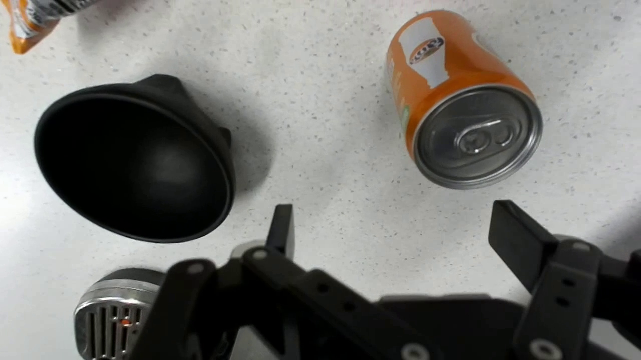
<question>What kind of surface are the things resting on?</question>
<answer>A white speckled surface</answer>
<question>What distance separates the black bowl @ (135, 165) from the point @ (463, 102)? Use a full sentence.</question>
<answer>The distance from the black bowl @ (135, 165) to the point @ (463, 102) is 23.7 cm.</answer>
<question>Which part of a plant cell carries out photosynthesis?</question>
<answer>The chloroplast</answer>
<question>What's the camera depth reading for the point at (153, 148)? Use a full sentence.</question>
<answer>The camera is separated from the point at (153, 148) by 27.7 cm.</answer>
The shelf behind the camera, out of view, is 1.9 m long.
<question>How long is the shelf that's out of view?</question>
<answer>1.9 m</answer>
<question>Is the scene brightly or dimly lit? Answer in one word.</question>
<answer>Brightly</answer>
<question>Say whether the point at (148, 179) is located less than 10 cm from the camera that shot this.</question>
<answer>no</answer>
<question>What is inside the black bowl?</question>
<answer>Nothing, it's empty.</answer>
<question>camera-to-black bowl @ (135, 165) minus camera-to-point @ (463, 102)? Use a full sentence.</question>
<answer>Along the optical axis, the black bowl @ (135, 165) lies beyond the point @ (463, 102) by 12.7 cm.</answer>
